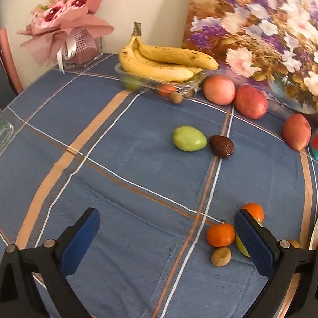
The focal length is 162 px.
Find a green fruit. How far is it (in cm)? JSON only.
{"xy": [189, 138], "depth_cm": 23.5}
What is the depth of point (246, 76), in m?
0.308
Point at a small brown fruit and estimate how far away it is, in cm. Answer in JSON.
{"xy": [221, 256], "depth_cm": 15.9}
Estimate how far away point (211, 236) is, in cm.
17.0
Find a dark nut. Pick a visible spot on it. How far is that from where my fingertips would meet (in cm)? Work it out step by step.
Where the fingertips would meet: pixel (164, 203), depth ≈ 13.1 cm
Dark nut: pixel (221, 146), depth ≈ 24.0 cm
Forward = object depth − fingertip depth = 24.0 − 13.1 = 10.9 cm
Right of the fingertips ≈ 8.8 cm
Down from the fingertips ≈ -5.7 cm
Total distance = √(forward² + right² + down²) = √(10.9² + 8.8² + (-5.7)²) = 15.1 cm
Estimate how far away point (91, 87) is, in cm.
34.0
